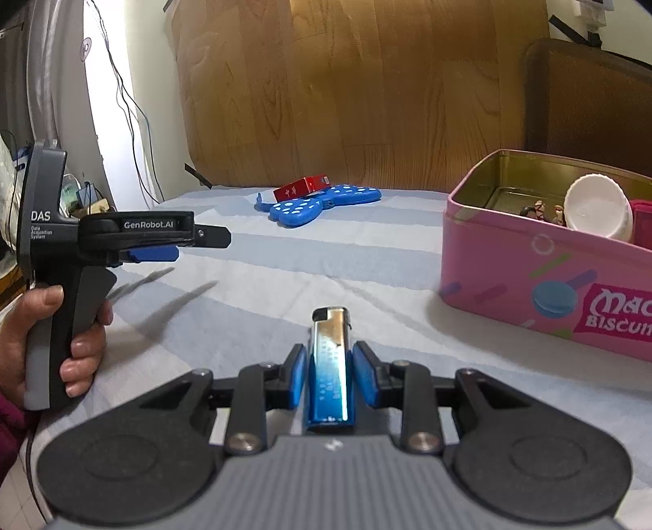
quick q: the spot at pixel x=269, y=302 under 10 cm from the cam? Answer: nope
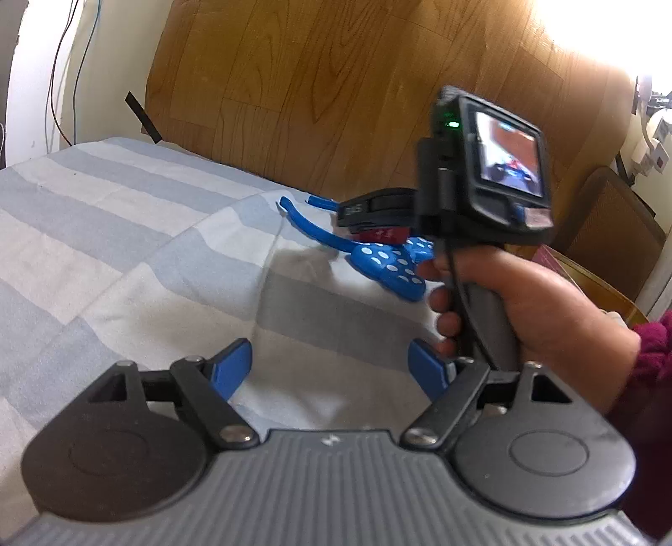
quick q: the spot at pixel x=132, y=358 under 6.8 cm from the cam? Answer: nope
